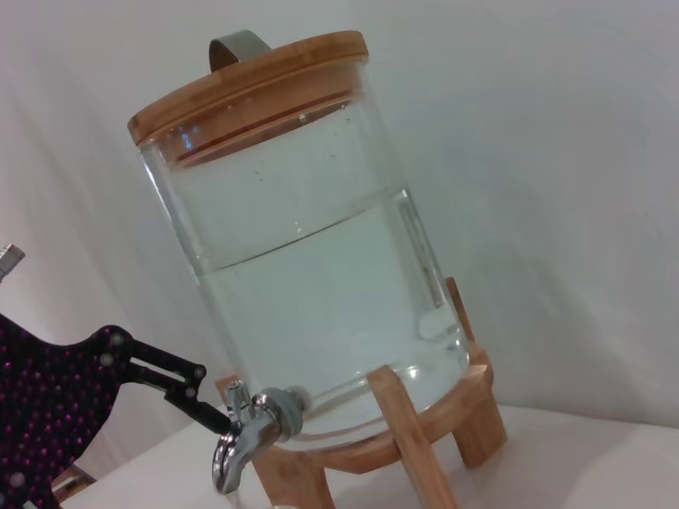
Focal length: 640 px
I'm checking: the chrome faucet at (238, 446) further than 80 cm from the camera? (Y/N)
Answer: N
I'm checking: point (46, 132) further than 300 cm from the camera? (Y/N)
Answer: N
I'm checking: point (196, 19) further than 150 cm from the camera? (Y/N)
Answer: N
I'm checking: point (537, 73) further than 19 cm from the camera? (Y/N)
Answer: Y
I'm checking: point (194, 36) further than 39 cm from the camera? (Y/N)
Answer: Y
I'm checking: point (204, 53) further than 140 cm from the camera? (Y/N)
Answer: N
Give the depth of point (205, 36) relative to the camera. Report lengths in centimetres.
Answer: about 72.1 cm
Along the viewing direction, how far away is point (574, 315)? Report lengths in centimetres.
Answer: about 50.5 cm
